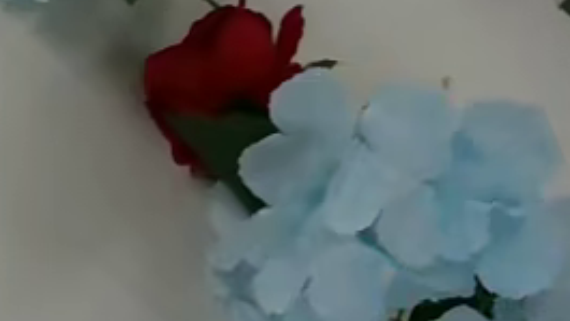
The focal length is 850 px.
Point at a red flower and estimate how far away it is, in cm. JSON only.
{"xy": [231, 59], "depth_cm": 37.2}
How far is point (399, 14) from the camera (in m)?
0.56
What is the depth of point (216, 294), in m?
0.37
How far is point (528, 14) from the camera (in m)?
0.64
